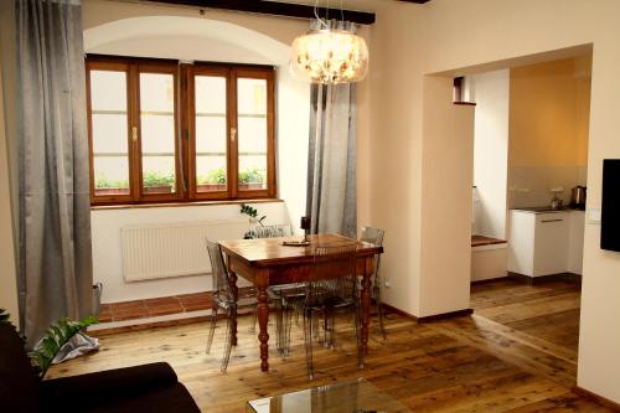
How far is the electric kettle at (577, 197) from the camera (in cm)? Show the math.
Endpoints: (579, 184), (577, 209)
Real span: about 30.5 cm
Span in the image = sqrt((579 - 577)^2 + (209 - 184)^2) = 25 px
Focal length: about 520 px
Depth = focal length * real span / span in the image = 520 * 30.5 / 25 = 634.4 cm
